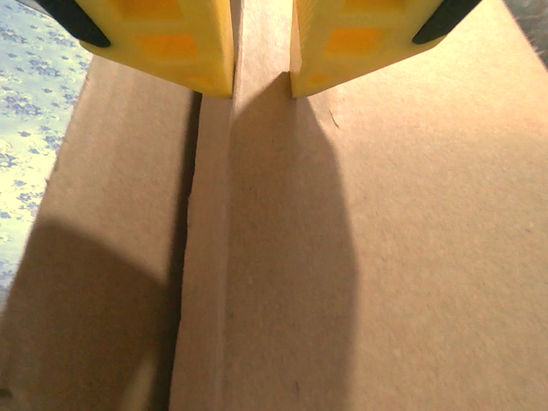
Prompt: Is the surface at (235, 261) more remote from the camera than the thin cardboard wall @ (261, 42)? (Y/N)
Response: N

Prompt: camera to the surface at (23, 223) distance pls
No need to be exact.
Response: approx. 40 cm

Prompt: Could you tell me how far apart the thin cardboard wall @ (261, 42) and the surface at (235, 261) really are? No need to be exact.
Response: approx. 7 cm

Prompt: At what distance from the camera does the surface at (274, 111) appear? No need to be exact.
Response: approx. 9 cm

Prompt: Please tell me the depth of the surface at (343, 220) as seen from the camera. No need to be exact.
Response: approx. 8 cm

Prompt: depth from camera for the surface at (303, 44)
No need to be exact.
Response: approx. 6 cm

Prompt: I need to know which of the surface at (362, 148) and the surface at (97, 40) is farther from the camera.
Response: the surface at (362, 148)

